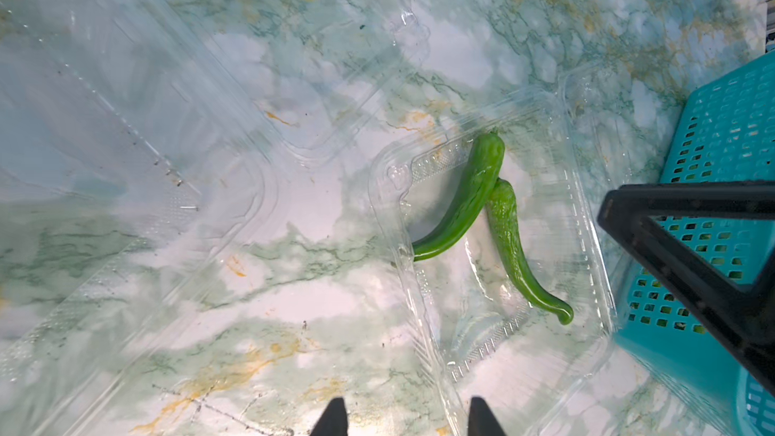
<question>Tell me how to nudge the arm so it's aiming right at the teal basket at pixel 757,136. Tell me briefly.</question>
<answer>11.4 inches to the right and 0.4 inches up.</answer>
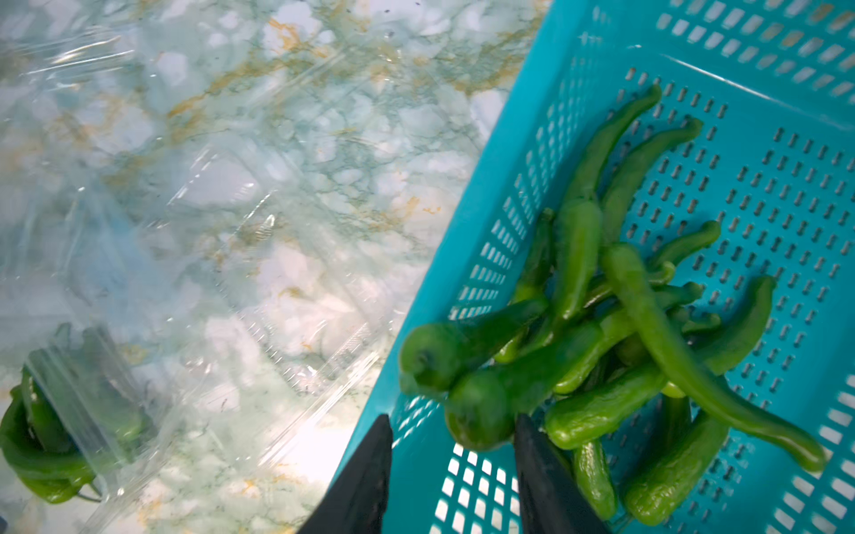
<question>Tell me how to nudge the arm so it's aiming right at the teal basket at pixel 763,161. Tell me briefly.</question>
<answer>7.9 inches to the right and 2.2 inches up.</answer>
